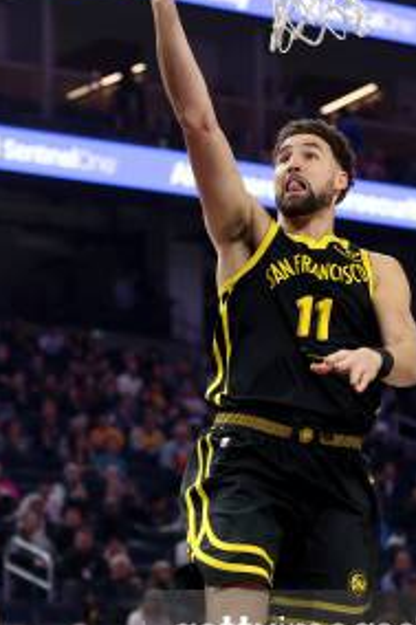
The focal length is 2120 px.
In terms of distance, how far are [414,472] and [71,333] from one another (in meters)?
4.99

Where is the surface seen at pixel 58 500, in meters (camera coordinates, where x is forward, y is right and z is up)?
(22.89, -1.62, -2.04)

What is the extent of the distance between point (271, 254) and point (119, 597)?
15.6 metres

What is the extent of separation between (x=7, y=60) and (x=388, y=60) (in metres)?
6.79

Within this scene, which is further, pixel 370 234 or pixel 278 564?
pixel 370 234

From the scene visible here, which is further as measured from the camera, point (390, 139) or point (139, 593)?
point (390, 139)

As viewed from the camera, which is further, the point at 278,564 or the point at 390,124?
the point at 390,124

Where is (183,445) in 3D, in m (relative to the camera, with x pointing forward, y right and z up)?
(25.29, -0.29, -1.59)

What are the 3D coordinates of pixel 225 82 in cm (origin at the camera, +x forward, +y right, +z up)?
(3382, 28, 364)

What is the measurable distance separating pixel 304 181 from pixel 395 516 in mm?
19775

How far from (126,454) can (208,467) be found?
62.3ft

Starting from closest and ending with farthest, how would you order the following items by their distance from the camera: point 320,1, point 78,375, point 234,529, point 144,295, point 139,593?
1. point 234,529
2. point 320,1
3. point 139,593
4. point 78,375
5. point 144,295

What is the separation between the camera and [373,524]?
622 cm

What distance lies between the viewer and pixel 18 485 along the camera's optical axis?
23.6 metres

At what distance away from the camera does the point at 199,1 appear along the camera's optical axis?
29388mm

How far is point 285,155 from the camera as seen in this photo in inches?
246

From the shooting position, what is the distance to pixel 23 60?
33.2m

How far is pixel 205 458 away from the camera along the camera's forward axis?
20.3 ft

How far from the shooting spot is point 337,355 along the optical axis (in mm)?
5817

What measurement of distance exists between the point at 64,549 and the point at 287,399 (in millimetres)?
16532

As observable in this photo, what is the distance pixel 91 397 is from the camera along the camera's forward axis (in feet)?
86.7

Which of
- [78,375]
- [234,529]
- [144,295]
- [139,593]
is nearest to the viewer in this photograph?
[234,529]

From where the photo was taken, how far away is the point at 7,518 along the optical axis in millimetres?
21928
